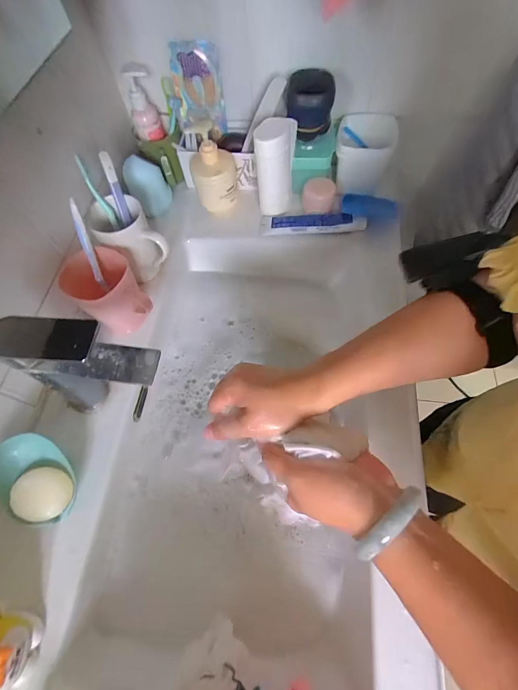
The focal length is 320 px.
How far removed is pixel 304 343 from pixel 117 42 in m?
0.57

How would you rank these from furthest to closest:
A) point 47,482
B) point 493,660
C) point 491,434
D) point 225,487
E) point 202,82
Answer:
point 202,82 → point 225,487 → point 47,482 → point 491,434 → point 493,660

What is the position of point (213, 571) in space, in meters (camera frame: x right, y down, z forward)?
(-0.057, 0.281, 0.400)

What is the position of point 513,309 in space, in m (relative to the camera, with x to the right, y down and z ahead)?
(0.192, -0.026, 0.243)

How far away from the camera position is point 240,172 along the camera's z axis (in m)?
0.60

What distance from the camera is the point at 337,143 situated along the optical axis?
522mm

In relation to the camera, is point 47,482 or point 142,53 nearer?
point 47,482

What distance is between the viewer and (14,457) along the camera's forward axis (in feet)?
1.23

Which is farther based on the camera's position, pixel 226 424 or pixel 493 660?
pixel 226 424

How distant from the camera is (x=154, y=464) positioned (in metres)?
0.47

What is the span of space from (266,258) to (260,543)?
0.45 metres

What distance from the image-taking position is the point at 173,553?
1.345 ft

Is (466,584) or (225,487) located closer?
(466,584)

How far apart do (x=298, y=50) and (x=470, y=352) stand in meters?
0.62

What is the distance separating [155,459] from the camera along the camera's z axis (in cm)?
47.3

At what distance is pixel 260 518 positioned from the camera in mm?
427

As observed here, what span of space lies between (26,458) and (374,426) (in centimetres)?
43.3

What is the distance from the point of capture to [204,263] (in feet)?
2.02

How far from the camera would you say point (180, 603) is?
0.38m

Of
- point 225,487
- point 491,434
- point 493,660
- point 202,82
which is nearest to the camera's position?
point 493,660

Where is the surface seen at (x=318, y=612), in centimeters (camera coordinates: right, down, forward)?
(6.9, 31.2, 37.6)

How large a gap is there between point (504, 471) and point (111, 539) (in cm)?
43.8

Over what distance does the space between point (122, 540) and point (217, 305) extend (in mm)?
378
